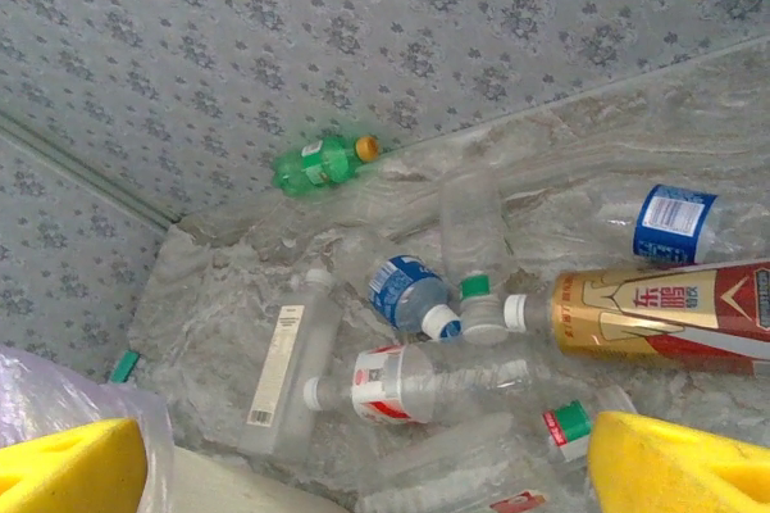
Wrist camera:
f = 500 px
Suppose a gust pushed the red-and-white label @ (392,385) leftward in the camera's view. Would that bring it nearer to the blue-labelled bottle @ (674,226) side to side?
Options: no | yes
no
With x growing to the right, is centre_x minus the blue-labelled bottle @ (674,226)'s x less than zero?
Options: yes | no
yes
